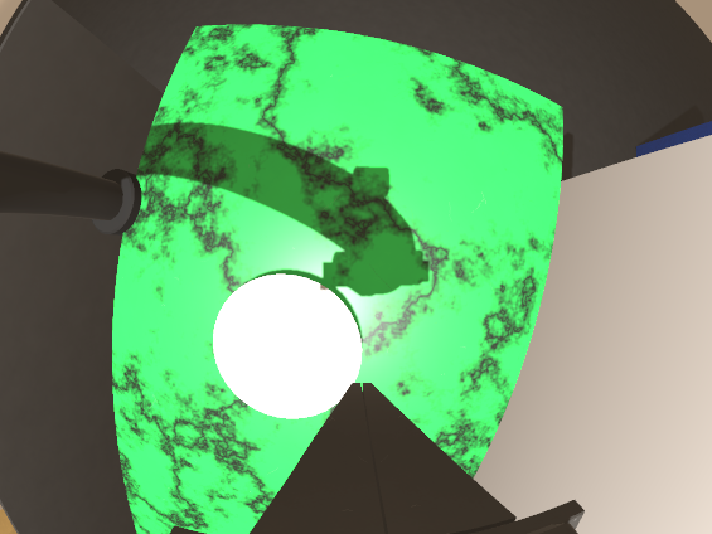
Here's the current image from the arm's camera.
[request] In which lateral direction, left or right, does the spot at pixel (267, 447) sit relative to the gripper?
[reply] left
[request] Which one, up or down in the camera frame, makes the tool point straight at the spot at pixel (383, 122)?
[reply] up
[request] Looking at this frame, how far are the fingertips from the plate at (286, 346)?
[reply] 20.0 centimeters
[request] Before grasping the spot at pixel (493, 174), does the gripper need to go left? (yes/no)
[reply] no
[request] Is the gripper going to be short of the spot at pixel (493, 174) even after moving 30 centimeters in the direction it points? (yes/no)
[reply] no
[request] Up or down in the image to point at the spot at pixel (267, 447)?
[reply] down
